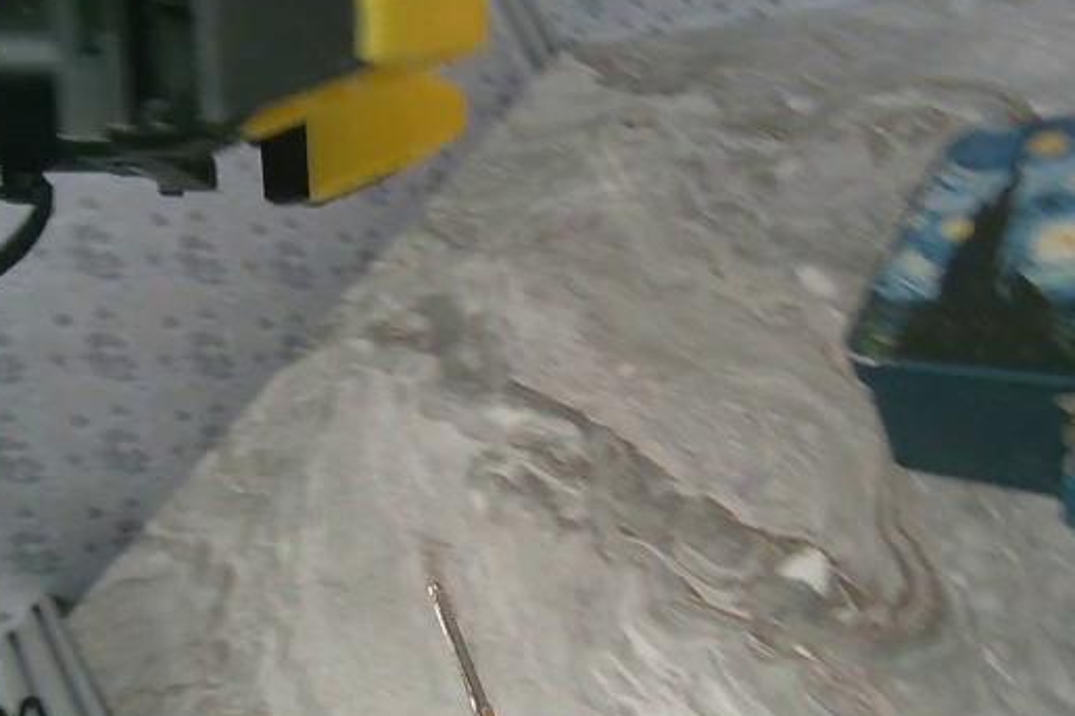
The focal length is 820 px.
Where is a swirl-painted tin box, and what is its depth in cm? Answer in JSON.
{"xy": [1015, 330], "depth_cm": 27.2}
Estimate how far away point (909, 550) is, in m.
0.327
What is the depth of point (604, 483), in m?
0.438
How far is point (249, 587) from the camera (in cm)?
55.7
